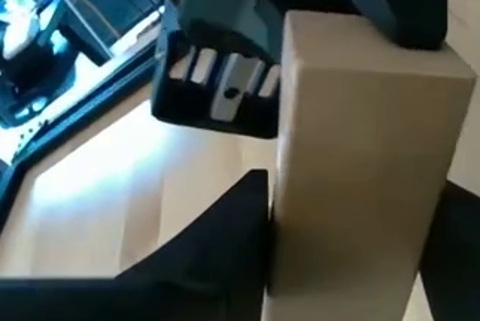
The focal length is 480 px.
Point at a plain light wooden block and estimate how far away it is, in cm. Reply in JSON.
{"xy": [364, 167], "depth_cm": 8.1}
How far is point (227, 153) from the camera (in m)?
0.428
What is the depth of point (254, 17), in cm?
12.4
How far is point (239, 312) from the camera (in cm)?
6.8
